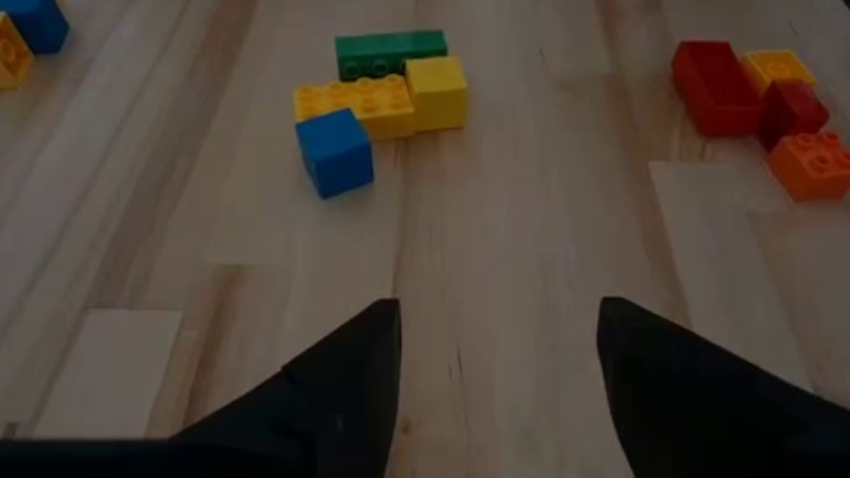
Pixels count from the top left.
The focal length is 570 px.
To put the orange block at <817, 168> dead centre, is aiming the camera a bit more to the right the correct fix?
A: no
B: yes
Answer:
B
If objects in the photo were listed from top to bottom, which of the orange block at <817, 168> or the red block at <712, 81> would come earlier?
A: the red block
B: the orange block
Answer:
A
To place a cup beside the blue cube at <333, 139> on the side away from the red block at <712, 81>, should it go left or right of the blue cube at <333, 139> in the image?
A: left
B: right
Answer:
A
With a dark bar growing down from the image's top, would the red block at <712, 81> stay uncovered longer than the orange block at <817, 168>?
A: yes
B: no
Answer:
B
Measuring each object's horizontal distance from the right edge of the image, which is farther, the orange block at <817, 168> or the green block at <372, 56>?
A: the green block
B: the orange block
Answer:
A
